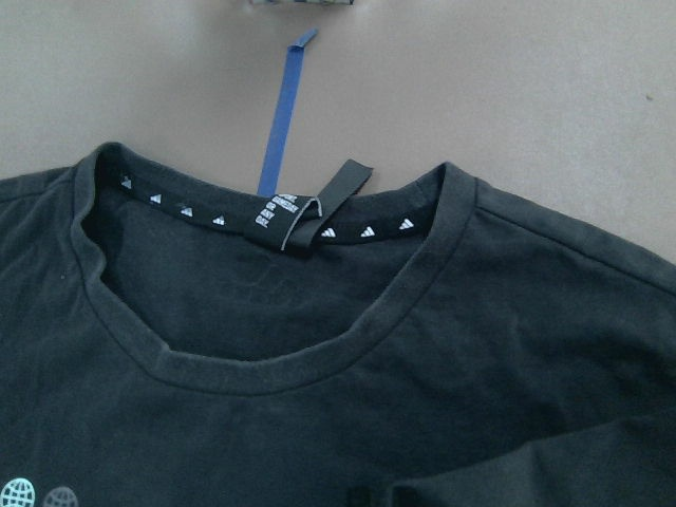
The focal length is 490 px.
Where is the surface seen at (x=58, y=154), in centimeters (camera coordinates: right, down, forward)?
(-16.4, -5.7, 28.6)

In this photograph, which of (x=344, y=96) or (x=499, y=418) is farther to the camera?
(x=344, y=96)

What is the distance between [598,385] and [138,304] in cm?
21.5

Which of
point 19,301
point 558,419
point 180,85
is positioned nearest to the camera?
point 558,419

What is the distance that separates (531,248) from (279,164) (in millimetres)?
134

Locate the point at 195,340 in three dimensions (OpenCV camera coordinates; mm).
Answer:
(-69, 43, 235)

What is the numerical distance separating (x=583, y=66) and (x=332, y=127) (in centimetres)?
13.4

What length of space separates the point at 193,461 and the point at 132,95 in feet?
0.682

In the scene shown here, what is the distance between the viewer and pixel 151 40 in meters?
0.300

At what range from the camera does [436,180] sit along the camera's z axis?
23.7 cm

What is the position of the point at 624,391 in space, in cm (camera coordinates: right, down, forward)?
(11.8, 5.8, 20.2)

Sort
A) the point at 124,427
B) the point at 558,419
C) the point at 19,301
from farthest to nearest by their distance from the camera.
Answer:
the point at 19,301
the point at 124,427
the point at 558,419

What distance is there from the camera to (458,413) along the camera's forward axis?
209 mm

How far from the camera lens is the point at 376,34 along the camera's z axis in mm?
276

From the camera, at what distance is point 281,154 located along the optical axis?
0.863 ft

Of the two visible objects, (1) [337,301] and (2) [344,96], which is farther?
(2) [344,96]

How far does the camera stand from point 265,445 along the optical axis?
215mm

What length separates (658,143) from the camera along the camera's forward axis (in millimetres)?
234

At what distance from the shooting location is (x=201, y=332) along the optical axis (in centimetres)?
23.5

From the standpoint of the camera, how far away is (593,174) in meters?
0.235

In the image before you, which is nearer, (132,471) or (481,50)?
(132,471)

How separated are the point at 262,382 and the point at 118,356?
7.4cm

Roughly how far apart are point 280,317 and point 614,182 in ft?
0.562
